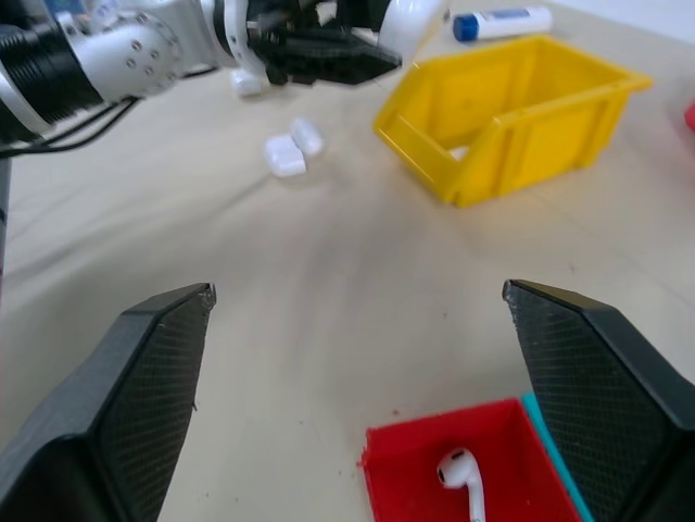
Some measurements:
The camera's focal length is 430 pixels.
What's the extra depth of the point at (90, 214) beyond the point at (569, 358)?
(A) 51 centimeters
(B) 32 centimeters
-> B
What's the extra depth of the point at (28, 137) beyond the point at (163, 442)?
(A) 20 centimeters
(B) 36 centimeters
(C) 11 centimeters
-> A
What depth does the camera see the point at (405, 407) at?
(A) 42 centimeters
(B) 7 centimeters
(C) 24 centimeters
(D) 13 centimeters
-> C
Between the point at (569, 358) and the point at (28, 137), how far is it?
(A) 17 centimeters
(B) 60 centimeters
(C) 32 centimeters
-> C
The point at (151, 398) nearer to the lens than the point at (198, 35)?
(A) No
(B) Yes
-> B
